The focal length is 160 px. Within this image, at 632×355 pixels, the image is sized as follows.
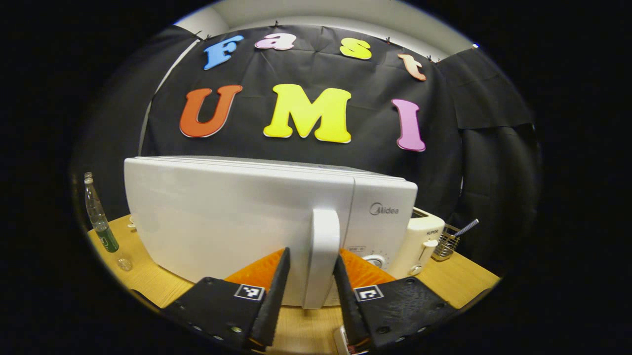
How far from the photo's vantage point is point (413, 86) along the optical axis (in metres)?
0.551

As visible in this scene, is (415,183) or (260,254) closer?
(260,254)

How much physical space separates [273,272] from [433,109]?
0.919 m

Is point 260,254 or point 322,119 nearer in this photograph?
point 260,254

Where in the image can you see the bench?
[148,281]

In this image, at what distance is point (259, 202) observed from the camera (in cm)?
12.9

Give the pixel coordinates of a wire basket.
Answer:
[446, 244]

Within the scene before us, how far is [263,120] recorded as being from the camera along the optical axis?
53.4 centimetres

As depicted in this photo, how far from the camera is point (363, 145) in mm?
568

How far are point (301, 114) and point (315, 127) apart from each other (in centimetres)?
8.3

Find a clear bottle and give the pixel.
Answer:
(98, 217)

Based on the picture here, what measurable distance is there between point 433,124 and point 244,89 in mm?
882

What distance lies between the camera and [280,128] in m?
0.543

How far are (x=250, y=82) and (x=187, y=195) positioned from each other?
2.109ft

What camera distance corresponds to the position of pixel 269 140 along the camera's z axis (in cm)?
54.0

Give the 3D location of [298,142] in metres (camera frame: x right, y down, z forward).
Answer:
(-0.054, -0.152, 0.553)

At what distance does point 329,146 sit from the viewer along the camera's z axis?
56.3cm

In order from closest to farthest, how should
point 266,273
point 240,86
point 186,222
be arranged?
point 266,273 < point 186,222 < point 240,86

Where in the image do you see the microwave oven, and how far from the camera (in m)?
[237,217], 0.128 m

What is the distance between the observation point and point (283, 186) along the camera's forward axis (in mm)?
129

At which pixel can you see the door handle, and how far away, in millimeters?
(322, 256), 117 millimeters

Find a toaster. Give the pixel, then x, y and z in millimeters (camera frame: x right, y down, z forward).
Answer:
(422, 241), at (182, 119, 200)

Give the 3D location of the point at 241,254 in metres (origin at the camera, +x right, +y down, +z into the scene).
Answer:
(-0.073, 0.086, 0.130)
